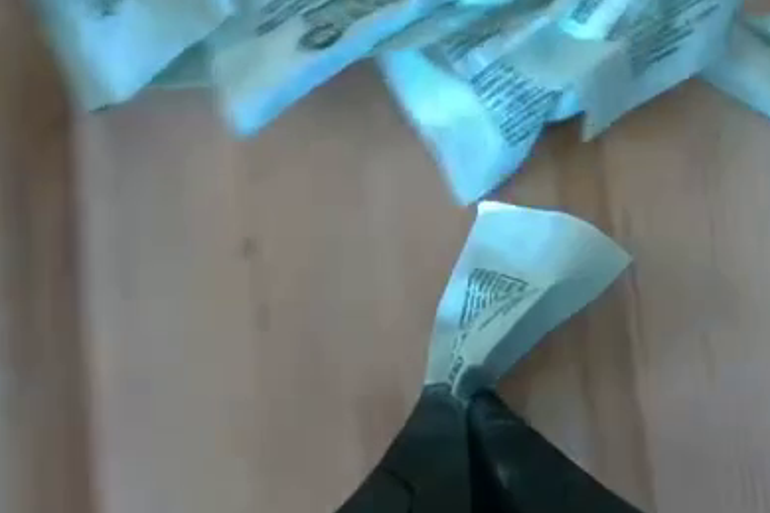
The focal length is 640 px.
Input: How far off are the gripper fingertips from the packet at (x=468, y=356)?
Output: 1.2 cm.
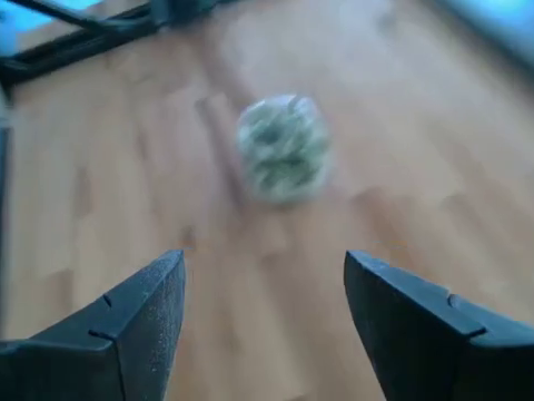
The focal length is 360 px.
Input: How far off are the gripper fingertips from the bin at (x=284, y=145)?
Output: 33.2 cm.
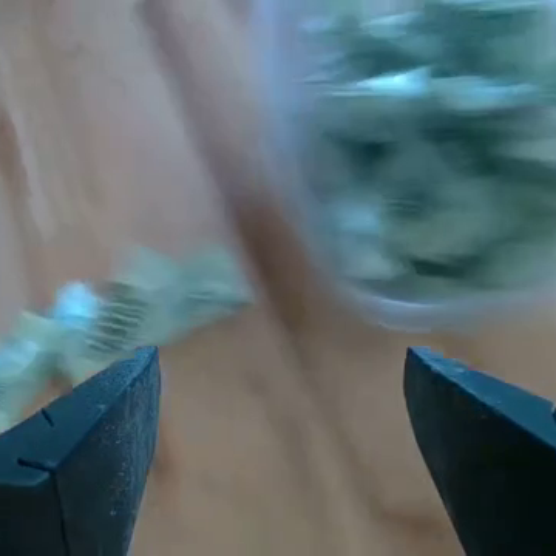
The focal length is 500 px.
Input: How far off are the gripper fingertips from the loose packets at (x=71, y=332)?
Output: 12.1 cm.
